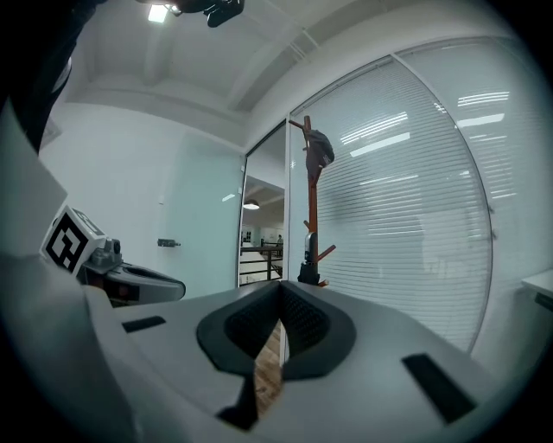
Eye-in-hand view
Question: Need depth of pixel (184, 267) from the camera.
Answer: about 117 centimeters

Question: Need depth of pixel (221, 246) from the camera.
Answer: about 148 centimeters

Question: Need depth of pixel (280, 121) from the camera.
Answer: about 123 centimeters

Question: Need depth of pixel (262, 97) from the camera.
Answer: about 179 centimeters

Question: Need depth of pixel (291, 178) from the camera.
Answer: about 99 centimeters

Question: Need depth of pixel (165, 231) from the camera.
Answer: about 109 centimeters

